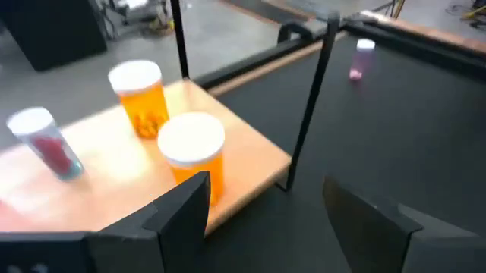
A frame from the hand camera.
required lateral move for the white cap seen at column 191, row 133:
left
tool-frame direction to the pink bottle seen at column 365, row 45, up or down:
up
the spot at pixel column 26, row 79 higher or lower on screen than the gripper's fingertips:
higher
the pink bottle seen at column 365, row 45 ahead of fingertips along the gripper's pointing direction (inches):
13
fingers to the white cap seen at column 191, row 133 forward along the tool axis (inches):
3
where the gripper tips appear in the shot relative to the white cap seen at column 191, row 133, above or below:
below
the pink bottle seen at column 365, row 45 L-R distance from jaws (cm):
right 18
